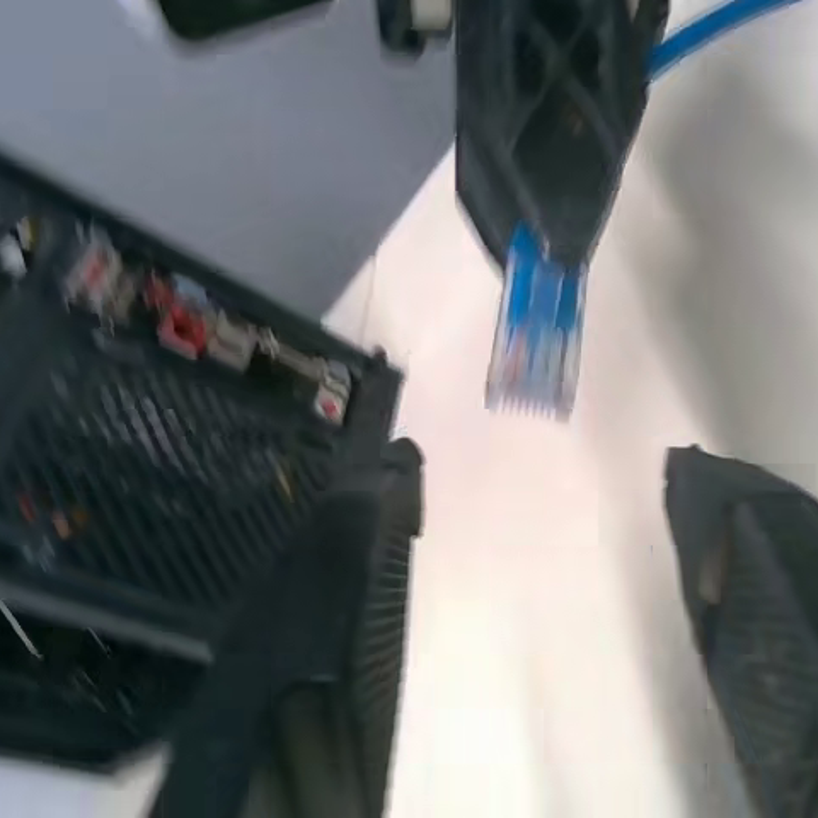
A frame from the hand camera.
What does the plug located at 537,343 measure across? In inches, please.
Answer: Roughly 0.4in
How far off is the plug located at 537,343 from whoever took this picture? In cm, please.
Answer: Roughly 8.4cm
